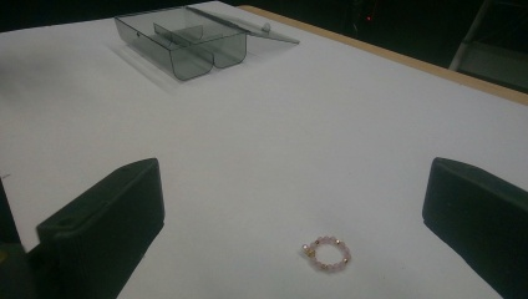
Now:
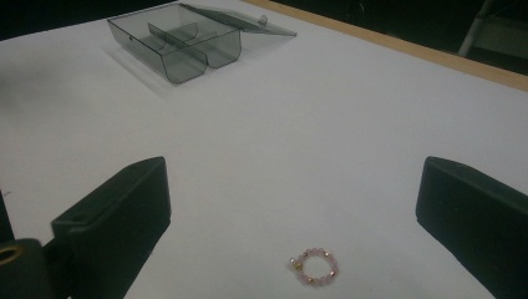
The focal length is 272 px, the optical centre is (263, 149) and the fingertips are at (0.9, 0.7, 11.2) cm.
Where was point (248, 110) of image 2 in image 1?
[254, 108]
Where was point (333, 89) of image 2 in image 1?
[336, 92]
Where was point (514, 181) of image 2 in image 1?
[521, 183]
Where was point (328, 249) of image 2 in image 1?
[339, 238]
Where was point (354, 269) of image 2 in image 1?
[365, 258]
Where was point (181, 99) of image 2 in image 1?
[187, 95]
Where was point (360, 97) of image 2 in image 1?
[363, 102]
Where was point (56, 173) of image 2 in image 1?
[57, 159]
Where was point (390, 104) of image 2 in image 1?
[392, 108]
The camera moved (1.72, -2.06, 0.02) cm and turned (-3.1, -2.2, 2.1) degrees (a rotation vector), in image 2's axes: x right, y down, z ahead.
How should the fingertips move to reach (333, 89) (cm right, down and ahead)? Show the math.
Same point in image 1: (336, 92)
Lens distortion: small
Without the rotation = (336, 92) rotated by (3.1, 2.2, -2.1) degrees = (346, 73)
Disparity in y = 73 - 89 = -16 px
Pixels from centre = 73 - 149 = -76 px
Depth = (focal length · move down - pixels from centre · move ahead) / disparity = (272 · (-2.06) - (-76) · 0.02) / (-16) = (-560.32 - (-1.52)) / (-16) = -558.8 / (-16) = 34.9 cm
Right of the camera = (x - centre x) · depth / focal length = (333 - 263) · 34.9 / 272 = 9.0 cm
Down from the camera = (y - centre y) · depth / focal length = (89 - 149) · 34.9 / 272 = -7.7 cm
From the fingertips = (right, down, depth) - fingertips = (9.0, -7.7, 34.9) - (0.9, 0.7, 11.2) = (8.1, -8.4, 23.7) cm
Between the fingers? no
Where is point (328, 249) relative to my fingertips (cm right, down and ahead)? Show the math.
Same point in image 1: (339, 238)
Lens distortion: small
Without the rotation = (339, 238) rotated by (3.1, 2.2, -2.1) degrees = (352, 220)
Disparity in y = 220 - 249 = -29 px
Pixels from centre = 220 - 149 = 71 px
Depth = (focal length · move down - pixels from centre · move ahead) / disparity = (272 · (-2.06) - 71 · 0.02) / (-29) = (-560.32 - 1.42) / (-29) = -561.74 / (-29) = 19.4 cm
Right of the camera = (x - centre x) · depth / focal length = (328 - 263) · 19.4 / 272 = 4.6 cm
Down from the camera = (y - centre y) · depth / focal length = (249 - 149) · 19.4 / 272 = 7.1 cm
From the fingertips = (right, down, depth) - fingertips = (4.6, 7.1, 19.4) - (0.9, 0.7, 11.2) = (3.7, 6.4, 8.2) cm
Between the fingers? no
